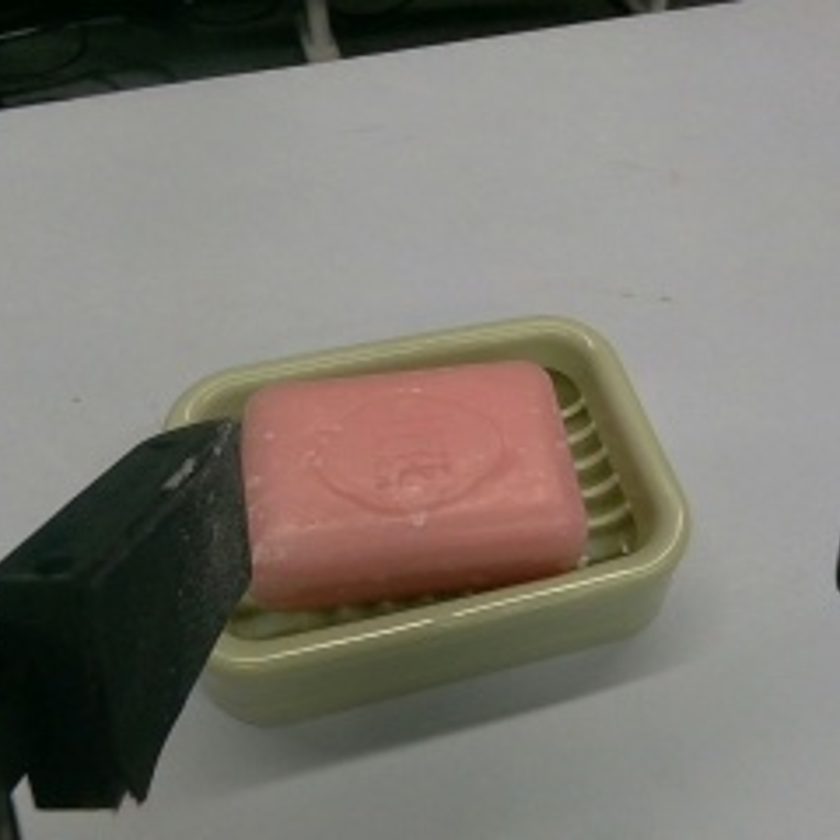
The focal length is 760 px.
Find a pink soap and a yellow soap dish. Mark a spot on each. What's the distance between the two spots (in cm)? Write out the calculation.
Pink soap: pixel (414, 498), depth ≈ 16.8 cm
Yellow soap dish: pixel (302, 666), depth ≈ 16.1 cm
Offset in the image plane ≈ 4.2 cm
Depth offset = 16.8 − 16.1 = 0.7 cm
Distance = √(offset in the image plane² + depth offset²) = √(4.2² + 0.7²) = 4.3 cm
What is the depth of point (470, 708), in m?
0.186
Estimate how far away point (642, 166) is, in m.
0.312
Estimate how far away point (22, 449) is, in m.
0.223
